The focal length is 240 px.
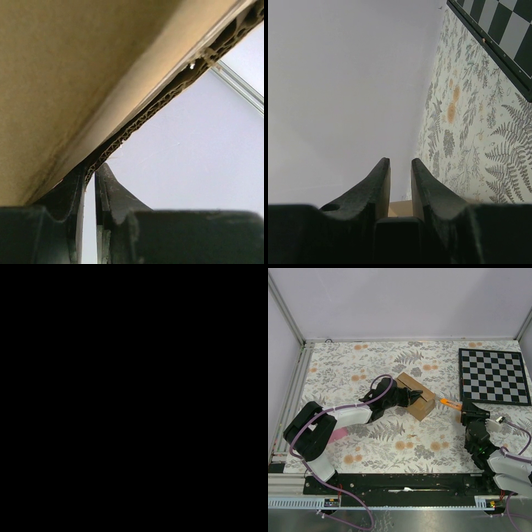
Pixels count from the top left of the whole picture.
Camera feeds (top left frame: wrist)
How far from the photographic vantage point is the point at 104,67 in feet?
0.21

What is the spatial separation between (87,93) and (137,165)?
2.192ft

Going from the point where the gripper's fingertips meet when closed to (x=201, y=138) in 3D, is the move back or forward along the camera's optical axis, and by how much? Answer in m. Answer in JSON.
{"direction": "forward", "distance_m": 0.618}

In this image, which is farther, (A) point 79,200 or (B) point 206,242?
(A) point 79,200

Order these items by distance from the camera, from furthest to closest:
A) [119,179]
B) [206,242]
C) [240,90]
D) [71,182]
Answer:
[240,90] → [119,179] → [71,182] → [206,242]

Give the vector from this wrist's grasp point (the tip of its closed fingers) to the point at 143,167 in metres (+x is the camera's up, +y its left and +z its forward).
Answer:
(-0.087, -0.058, 0.584)

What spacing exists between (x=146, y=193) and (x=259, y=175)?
359 mm

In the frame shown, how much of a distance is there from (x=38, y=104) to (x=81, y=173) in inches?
1.86

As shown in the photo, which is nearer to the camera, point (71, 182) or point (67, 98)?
point (67, 98)

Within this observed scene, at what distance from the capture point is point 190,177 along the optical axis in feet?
2.48

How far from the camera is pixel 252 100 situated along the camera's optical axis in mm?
794

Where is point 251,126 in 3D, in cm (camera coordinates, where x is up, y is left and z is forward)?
(1.8, -36.6, 79.6)

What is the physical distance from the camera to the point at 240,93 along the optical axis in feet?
2.59

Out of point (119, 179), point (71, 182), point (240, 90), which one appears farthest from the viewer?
point (240, 90)

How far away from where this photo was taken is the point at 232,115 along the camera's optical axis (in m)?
0.79

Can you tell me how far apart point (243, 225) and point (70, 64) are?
55 millimetres

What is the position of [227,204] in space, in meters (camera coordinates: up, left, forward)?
(-0.225, -0.290, 0.774)

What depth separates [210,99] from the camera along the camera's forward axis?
77.3cm

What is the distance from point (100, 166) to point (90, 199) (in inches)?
0.68

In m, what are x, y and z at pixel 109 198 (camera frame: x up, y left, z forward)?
(-0.024, 0.008, 0.084)

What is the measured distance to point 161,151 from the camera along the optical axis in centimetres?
74.1

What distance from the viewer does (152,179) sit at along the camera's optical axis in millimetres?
735

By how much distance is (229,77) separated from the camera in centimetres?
77.8

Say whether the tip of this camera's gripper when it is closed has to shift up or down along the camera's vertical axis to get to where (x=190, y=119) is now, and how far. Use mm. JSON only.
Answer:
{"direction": "up", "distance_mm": 60}

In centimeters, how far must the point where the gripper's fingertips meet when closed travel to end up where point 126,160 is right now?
57.9

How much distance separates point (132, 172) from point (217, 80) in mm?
389

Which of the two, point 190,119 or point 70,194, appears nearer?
point 70,194
